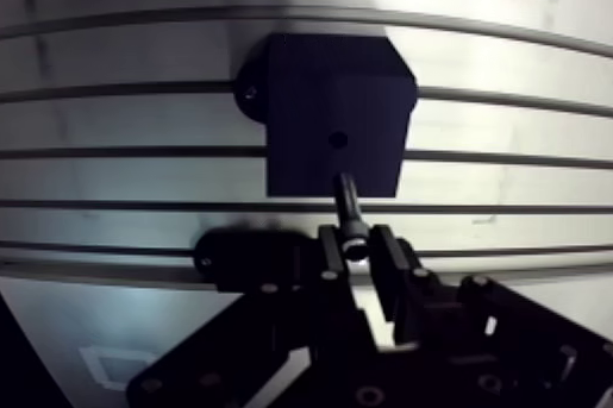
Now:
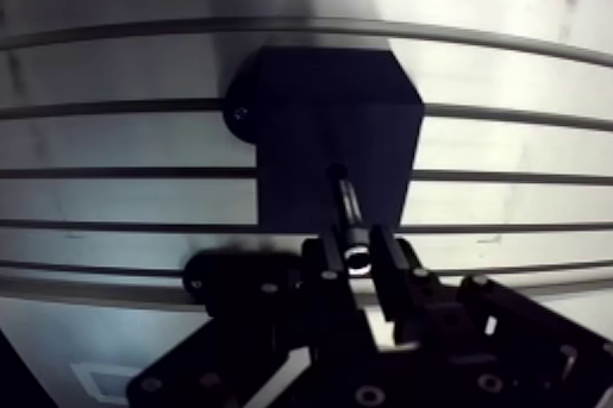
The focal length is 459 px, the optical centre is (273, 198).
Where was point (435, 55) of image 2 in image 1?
[428, 41]
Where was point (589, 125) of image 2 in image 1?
[576, 109]
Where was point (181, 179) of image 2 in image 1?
[194, 157]
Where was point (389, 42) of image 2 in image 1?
[386, 29]
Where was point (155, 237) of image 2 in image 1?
[167, 215]
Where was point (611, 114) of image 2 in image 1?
[596, 99]
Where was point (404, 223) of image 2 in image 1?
[398, 201]
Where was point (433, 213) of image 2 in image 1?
[427, 193]
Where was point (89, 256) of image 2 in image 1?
[104, 235]
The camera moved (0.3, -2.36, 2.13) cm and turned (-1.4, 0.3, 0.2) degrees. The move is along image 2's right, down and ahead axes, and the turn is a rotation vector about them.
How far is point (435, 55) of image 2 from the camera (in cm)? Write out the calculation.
Match in image 1: (428, 41)
Lens distortion: too large to triangulate
Depth by eye ≈ 24.4 cm
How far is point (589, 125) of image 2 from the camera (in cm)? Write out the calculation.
Match in image 1: (576, 109)
Lens distortion: too large to triangulate
Depth by eye ≈ 27.0 cm
